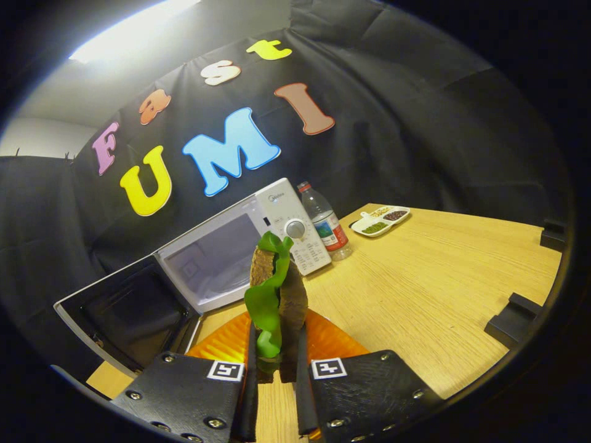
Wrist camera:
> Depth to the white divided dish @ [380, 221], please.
~54.1 cm
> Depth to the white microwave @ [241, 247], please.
~48.1 cm
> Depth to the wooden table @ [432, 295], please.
~22.6 cm
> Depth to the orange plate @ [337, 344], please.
~8.6 cm
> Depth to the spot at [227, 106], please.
~69.6 cm
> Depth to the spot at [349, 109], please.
~70.5 cm
